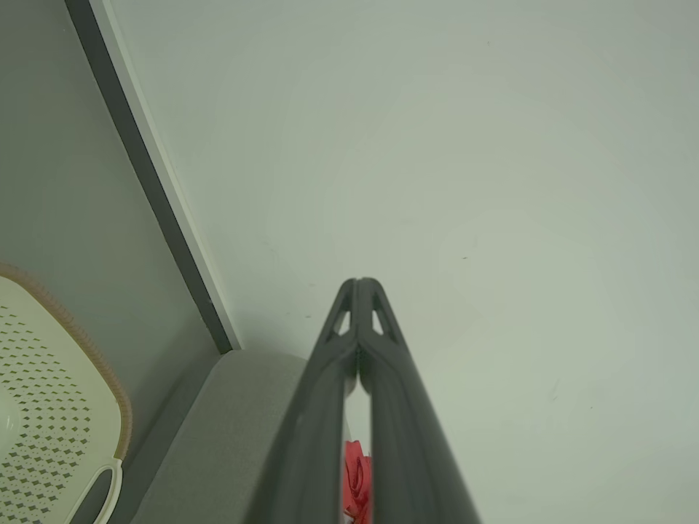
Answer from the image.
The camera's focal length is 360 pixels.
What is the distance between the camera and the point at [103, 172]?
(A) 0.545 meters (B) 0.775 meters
A
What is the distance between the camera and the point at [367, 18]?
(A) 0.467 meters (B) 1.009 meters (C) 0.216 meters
A
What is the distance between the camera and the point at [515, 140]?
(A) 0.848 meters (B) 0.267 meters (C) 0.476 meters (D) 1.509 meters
C
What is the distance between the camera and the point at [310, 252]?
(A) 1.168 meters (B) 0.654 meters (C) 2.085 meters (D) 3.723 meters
B
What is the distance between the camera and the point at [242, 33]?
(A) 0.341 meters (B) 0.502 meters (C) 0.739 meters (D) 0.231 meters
B
